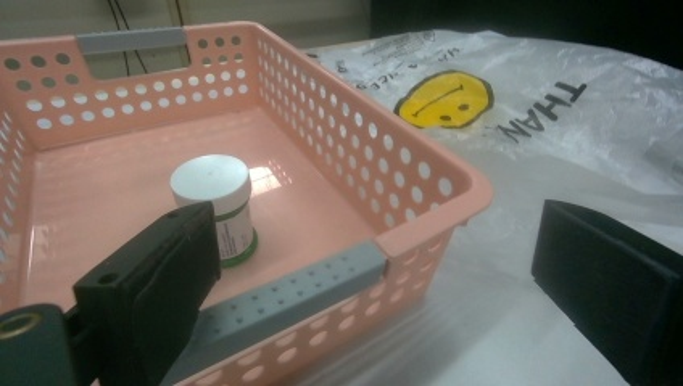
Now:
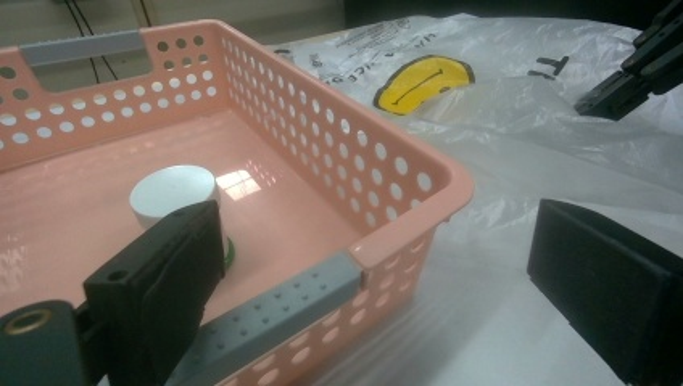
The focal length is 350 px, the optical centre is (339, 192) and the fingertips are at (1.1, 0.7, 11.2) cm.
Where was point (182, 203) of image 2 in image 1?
[217, 190]
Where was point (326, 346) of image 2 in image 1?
[341, 333]
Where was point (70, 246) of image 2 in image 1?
[103, 223]
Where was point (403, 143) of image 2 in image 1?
[427, 149]
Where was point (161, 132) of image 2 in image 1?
[194, 124]
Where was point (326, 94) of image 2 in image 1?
[356, 98]
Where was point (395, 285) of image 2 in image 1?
[410, 282]
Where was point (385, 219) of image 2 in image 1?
[404, 220]
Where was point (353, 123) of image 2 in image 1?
[380, 127]
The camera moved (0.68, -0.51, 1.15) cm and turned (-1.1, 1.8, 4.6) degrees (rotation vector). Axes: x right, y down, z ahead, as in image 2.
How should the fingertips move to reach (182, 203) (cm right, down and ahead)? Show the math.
Same point in image 1: (217, 190)
Lens distortion: small, but the point shifts too little to triangulate reliably
Depth ≈ 16.3 cm
Right of the camera = (x − centre x) × depth ÷ focal length = (182 − 339) × 16.3 ÷ 350 = -7.3 cm
Down from the camera = (y − centre y) × depth ÷ focal length = (203 − 192) × 16.3 ÷ 350 = 0.5 cm
From the fingertips = (right, down, depth) − fingertips = (-7.3, 0.5, 16.3) − (1.1, 0.7, 11.2) = (-8.4, -0.2, 5.1) cm
If I closed now, would that point be between the fingertips? no
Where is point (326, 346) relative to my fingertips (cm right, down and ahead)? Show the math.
Same point in image 1: (341, 333)
Lens distortion: small
With the camera's turn undone = (341, 333) rotated by (1.1, -1.8, -4.6) degrees = (341, 325)
Parallax in y = 325 − 346 = -21 px
Pixels from centre = 325 − 192 = 133 px
Depth = (focal length × move down − pixels from centre × move ahead) ÷ parallax = (350 × (-0.51) − 133 × 1.15) ÷ (-21) = (-178.5 − 152.95) ÷ (-21) = -331.45 ÷ (-21) = 15.8 cm
Right of the camera = (x − centre x) × depth ÷ focal length = (326 − 339) × 15.8 ÷ 350 = -0.6 cm
Down from the camera = (y − centre y) × depth ÷ focal length = (346 − 192) × 15.8 ÷ 350 = 7.0 cm
From the fingertips = (right, down, depth) − fingertips = (-0.6, 7.0, 15.8) − (1.1, 0.7, 11.2) = (-1.7, 6.3, 4.6) cm
If I closed now, would that point be between the fingertips? no
